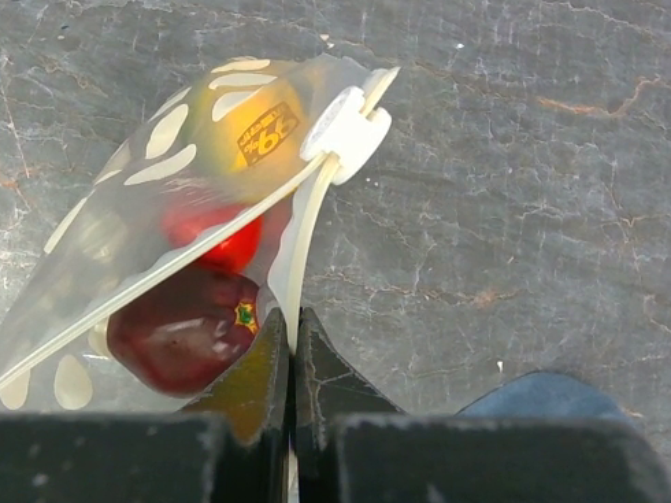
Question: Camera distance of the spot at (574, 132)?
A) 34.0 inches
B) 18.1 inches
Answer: B

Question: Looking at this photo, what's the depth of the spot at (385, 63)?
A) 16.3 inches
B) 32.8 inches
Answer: A

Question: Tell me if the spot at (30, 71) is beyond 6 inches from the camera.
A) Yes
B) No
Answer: A

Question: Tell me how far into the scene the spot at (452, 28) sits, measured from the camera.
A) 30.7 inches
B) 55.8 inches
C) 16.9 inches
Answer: C

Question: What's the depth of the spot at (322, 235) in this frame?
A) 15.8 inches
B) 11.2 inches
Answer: A

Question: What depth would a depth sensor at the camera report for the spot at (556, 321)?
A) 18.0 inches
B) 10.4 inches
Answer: A

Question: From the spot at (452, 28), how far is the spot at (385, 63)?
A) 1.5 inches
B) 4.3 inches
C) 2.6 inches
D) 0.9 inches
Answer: C

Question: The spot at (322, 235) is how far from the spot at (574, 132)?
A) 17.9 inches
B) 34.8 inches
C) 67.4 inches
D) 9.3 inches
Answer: D

